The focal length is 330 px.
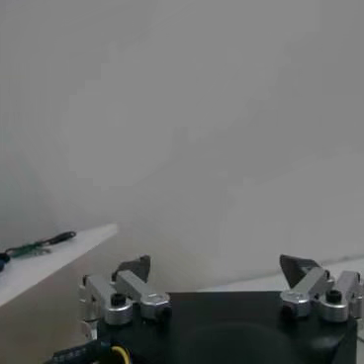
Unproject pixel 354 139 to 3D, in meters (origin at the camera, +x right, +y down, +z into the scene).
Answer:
(0.343, -0.083, 0.627)

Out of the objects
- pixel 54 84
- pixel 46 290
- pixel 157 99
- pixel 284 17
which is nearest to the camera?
pixel 284 17

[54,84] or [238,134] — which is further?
[54,84]

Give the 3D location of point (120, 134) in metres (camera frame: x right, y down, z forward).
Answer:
(-0.141, -0.110, 0.755)

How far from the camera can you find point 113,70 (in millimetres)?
739

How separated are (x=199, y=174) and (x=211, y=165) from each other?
0.033 m

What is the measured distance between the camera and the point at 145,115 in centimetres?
73.3

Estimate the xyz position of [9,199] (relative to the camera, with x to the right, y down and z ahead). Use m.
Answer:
(-0.450, 0.045, 0.868)

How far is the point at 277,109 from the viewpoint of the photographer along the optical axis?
0.657 meters

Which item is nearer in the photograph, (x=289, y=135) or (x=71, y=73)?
(x=289, y=135)

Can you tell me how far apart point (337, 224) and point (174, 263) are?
37.1cm

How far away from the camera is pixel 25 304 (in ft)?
3.018

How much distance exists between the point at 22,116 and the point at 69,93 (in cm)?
14.5

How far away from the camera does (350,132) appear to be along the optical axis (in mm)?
627

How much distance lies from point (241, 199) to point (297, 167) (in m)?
0.134

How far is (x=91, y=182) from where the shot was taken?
2.604ft

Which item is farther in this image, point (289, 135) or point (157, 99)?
point (157, 99)

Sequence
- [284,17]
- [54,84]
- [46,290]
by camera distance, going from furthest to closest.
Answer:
[46,290]
[54,84]
[284,17]

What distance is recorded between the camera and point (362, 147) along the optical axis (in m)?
0.625

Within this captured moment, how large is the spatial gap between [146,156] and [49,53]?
337mm

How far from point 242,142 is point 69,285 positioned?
1.897 ft

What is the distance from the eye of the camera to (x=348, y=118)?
2.049 feet

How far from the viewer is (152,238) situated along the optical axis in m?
0.771
